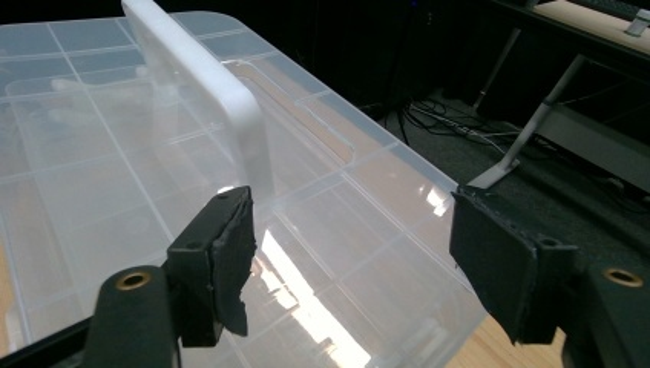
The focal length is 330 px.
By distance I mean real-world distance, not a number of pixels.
distance from the spot at pixel (561, 189) to the spot at pixel (518, 57) is roughly 0.70 m
Of the spot at pixel (646, 147) and the spot at pixel (218, 275), the shallower in depth is the spot at pixel (218, 275).
Of the spot at pixel (382, 100) and the spot at pixel (509, 272), nearest the camera position is the spot at pixel (509, 272).
From the viewpoint of this photo, the spot at pixel (561, 189) is 1.58 m away.
Looking through the camera, the spot at pixel (518, 57) is about 1.70 m away.
In camera coordinates, the spot at pixel (584, 97) has a depth of 1.46 m.
